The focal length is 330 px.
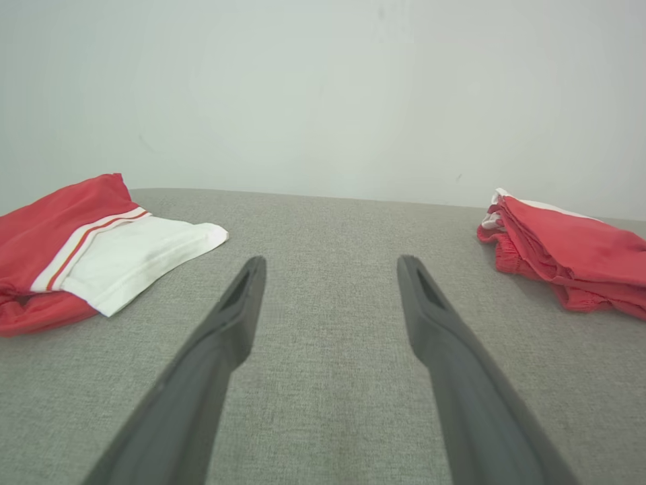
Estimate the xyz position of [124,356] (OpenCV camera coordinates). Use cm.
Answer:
(-13.6, 7.8, 21.8)

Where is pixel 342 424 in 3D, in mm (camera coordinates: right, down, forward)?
(12, 108, 186)

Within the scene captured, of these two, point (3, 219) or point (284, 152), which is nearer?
point (3, 219)

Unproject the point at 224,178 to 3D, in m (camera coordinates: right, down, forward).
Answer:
(-0.193, -0.124, 0.646)

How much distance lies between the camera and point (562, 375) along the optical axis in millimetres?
216

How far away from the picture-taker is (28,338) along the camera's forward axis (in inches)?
9.01

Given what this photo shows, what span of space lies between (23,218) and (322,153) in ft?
1.47

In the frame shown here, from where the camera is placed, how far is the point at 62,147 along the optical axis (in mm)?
626

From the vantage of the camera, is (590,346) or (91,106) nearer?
(590,346)

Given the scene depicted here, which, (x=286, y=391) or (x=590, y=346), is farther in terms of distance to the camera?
(x=590, y=346)

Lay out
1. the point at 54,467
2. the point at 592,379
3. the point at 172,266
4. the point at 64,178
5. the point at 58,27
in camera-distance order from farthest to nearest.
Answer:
the point at 64,178 > the point at 58,27 > the point at 172,266 > the point at 592,379 > the point at 54,467

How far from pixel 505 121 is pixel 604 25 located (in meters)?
0.20

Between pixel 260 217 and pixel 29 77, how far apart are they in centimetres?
54.9

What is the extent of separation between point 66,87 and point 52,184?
20.4 centimetres

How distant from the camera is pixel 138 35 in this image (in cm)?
53.9

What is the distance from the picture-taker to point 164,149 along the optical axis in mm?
625

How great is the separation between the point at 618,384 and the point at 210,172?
0.65 meters

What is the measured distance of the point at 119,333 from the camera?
0.771ft

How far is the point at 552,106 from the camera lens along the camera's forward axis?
568mm

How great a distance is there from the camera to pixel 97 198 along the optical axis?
1.106ft

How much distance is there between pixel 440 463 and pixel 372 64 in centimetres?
56.7

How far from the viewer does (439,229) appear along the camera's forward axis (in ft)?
1.27

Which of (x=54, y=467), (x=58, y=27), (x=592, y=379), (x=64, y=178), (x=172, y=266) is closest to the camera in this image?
(x=54, y=467)
